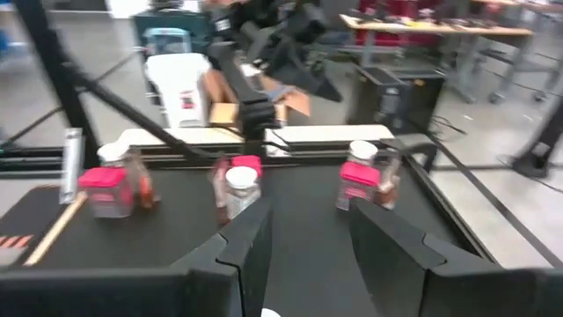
Question: What is the distance that the fingertips are from the white cap near column 241, row 176 (m)? Number only.
Answer: 0.364

